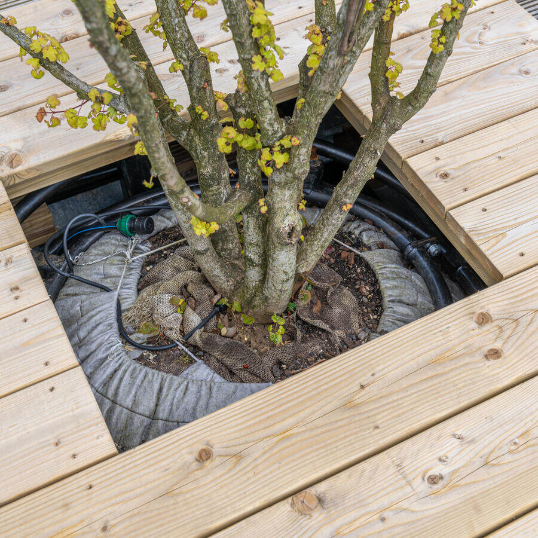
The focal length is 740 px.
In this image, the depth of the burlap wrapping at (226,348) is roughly 148.5 cm.
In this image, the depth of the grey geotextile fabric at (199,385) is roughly 143.9 cm.
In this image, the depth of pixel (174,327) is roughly 151.4 cm.
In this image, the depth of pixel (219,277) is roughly 149.7 cm.
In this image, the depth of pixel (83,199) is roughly 219.0 cm.
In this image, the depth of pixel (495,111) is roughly 157.7 cm.
